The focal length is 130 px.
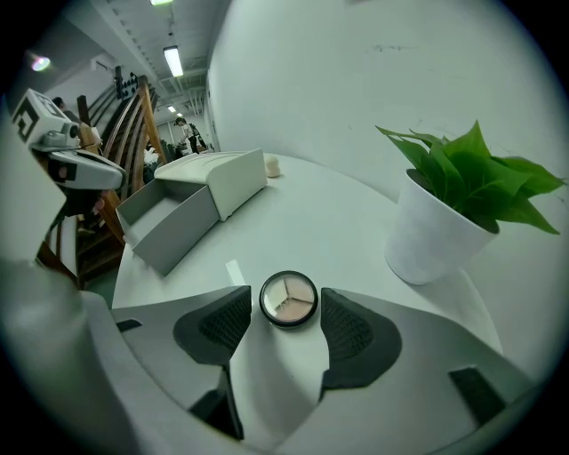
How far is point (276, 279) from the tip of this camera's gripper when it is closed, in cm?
0.8

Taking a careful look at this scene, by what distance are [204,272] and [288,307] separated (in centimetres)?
10.9

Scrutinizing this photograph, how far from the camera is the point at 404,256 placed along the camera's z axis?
10.4cm

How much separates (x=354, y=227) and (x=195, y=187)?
0.837 ft

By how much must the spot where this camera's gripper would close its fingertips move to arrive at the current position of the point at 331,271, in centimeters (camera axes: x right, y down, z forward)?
(5.6, -0.3, 3.0)

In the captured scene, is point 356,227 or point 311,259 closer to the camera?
point 311,259

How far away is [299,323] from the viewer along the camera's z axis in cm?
8.7

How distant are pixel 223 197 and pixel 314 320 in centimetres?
19.6

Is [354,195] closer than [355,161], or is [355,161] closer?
[354,195]

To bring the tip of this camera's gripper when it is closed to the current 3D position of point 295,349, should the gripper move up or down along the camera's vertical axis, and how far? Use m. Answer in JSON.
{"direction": "down", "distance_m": 0.047}

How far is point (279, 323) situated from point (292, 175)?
0.325m

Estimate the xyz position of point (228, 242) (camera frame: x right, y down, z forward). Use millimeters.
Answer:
(-78, 24, 176)

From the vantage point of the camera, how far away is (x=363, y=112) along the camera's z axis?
0.218m

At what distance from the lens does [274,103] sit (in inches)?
18.27

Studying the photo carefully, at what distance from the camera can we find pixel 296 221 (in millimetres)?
200

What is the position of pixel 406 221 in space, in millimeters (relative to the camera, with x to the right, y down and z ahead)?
(107, -3, 95)

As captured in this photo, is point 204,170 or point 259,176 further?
point 259,176

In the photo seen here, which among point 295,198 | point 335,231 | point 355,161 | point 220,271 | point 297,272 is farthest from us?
point 355,161

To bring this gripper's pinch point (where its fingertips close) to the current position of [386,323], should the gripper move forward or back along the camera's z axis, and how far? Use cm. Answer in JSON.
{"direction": "back", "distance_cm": 6.6}

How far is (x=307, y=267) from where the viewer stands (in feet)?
0.468

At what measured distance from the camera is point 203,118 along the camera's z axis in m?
3.101

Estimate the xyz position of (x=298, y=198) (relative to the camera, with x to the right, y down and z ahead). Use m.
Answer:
(0.024, -0.050, 0.250)

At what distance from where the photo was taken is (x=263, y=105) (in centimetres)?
53.6

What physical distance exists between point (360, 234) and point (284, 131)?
0.515 meters

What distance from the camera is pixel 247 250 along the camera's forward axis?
0.541 feet

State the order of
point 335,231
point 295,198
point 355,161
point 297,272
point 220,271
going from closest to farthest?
point 297,272 < point 220,271 < point 335,231 < point 295,198 < point 355,161

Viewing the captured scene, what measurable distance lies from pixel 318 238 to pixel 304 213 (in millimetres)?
56
